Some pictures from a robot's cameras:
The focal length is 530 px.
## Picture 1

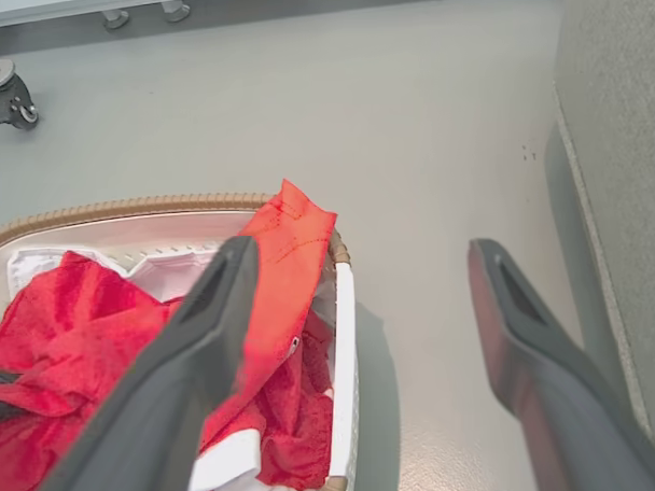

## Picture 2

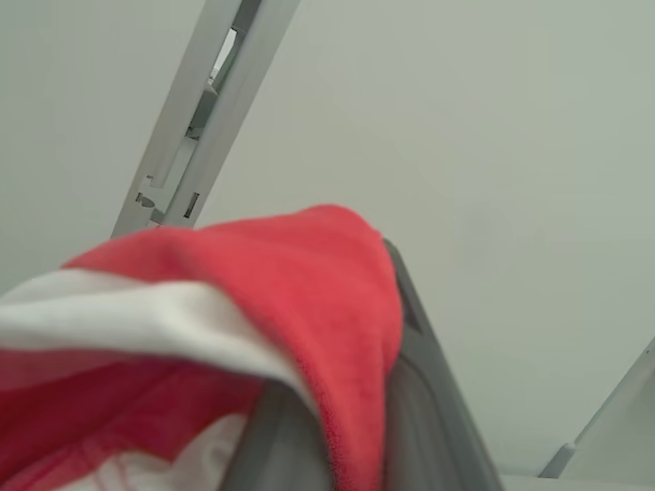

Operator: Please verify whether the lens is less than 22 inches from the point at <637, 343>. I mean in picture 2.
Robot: No
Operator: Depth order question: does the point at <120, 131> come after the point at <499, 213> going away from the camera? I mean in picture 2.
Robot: No
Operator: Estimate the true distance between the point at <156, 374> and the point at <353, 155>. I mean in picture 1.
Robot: 18.8 inches
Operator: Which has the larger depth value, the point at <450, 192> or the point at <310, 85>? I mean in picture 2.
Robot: The point at <450, 192>
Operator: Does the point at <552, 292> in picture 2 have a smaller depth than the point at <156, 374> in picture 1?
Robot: No
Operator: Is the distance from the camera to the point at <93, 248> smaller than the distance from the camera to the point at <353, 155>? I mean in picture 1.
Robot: Yes
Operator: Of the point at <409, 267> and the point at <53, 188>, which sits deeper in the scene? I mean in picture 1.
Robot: The point at <53, 188>
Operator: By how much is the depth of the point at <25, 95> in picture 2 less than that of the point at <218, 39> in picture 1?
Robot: 5.9 inches
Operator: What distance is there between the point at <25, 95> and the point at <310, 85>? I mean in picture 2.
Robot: 11.8 inches
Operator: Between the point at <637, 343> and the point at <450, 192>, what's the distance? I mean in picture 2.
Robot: 24.1 inches
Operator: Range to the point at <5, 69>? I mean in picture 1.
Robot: 24.5 inches
